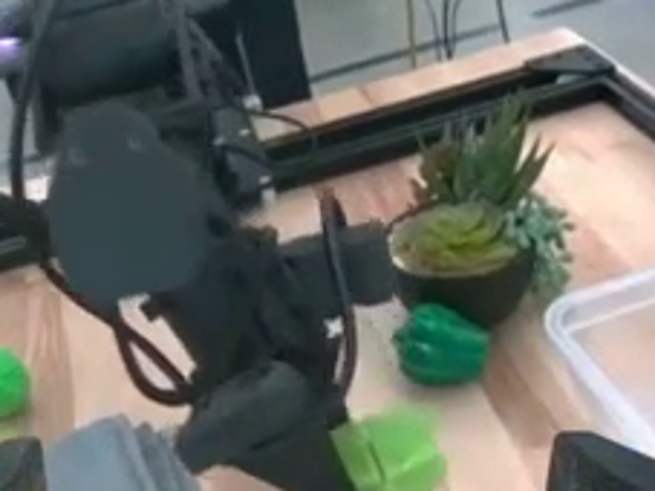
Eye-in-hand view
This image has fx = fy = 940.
Query: Which way should the dark green pepper seen at column 442, row 345 slide to reach the nearer side edge of the photo, right or left?
A. right
B. left
Result: A
Query: Which side of the image centre is crowded by the dark green pepper seen at column 442, row 345, left or right?
A. right
B. left
Result: A
